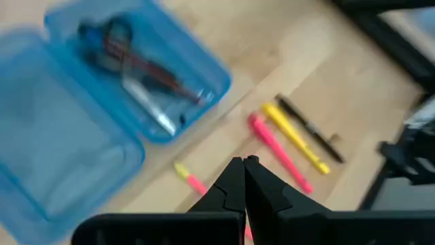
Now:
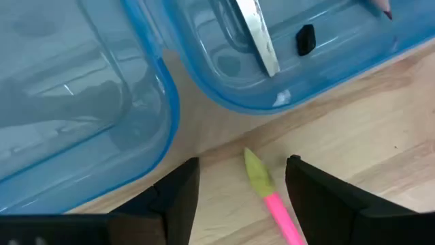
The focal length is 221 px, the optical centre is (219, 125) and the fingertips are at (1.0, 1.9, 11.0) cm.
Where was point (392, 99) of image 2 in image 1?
[224, 130]
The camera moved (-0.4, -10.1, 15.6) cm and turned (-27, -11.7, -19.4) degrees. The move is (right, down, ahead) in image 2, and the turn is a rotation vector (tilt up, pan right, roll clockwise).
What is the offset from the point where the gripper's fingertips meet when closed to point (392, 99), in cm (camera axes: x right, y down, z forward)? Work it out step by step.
Same point in image 1: (224, 130)
Lens distortion: small
With the camera's turn undone = (224, 130) rotated by (27, 11.7, 19.4) degrees = (290, 29)
Disparity in x = 290 - 392 = -102 px
Pixels from centre = 290 - 219 = 71 px
Depth = (focal length * move right - pixels from centre * move ahead) / disparity = (221 * (-0.4) - 71 * 15.6) / (-102) = (-88.4 - 1107.6) / (-102) = -1196 / (-102) = 11.7 cm
Right of the camera = (x - centre x) * depth / focal length = (392 - 219) * 11.7 / 221 = 9.2 cm
Down from the camera = (y - centre y) * depth / focal length = (99 - 125) * 11.7 / 221 = -1.4 cm
Offset = (right, down, depth) - fingertips = (9.2, -1.4, 11.7) - (1.0, 1.9, 11.0) = (8.2, -3.3, 0.7) cm
If I closed now, would that point be between the fingertips? no
